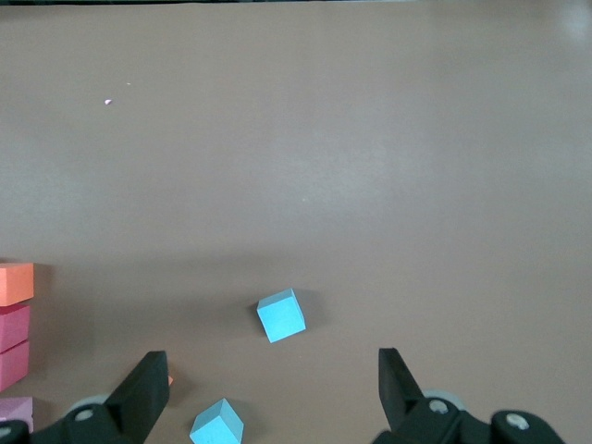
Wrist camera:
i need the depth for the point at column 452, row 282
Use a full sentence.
The photo places the point at column 452, row 282 at a depth of 0.635 m.
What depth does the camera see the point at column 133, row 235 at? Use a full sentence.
In this image, the depth of the point at column 133, row 235 is roughly 0.610 m.
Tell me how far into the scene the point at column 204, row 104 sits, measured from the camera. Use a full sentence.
The estimated depth of the point at column 204, row 104 from the camera is 0.605 m.
